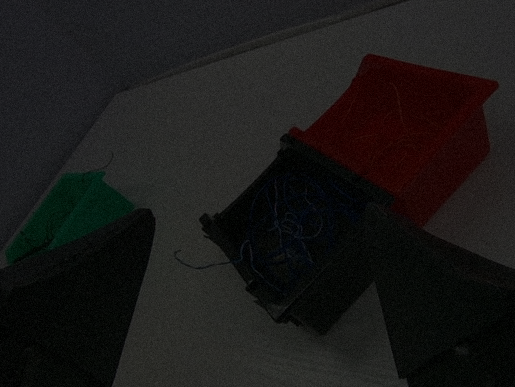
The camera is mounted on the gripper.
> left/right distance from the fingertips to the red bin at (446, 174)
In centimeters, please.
14.9 centimeters right
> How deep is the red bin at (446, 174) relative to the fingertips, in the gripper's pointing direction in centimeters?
roughly 10.4 centimeters
